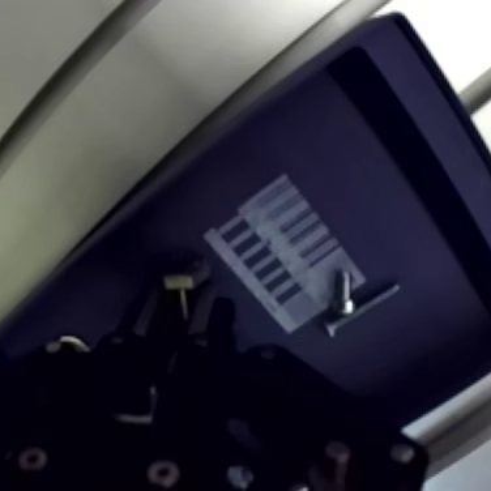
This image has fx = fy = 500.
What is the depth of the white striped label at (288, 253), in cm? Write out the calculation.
Actual span: about 3.6 cm
Opposite edges: (246, 286), (326, 225)
Span in the image = sqrt((326 - 246)^2 + (286 - 225)^2) = 101 px
Depth = focal length * actual span / span in the image = 500 * 3.6 / 101 = 17.8 cm
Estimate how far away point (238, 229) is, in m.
0.171
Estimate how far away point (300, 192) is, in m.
0.167
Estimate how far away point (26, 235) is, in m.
0.176
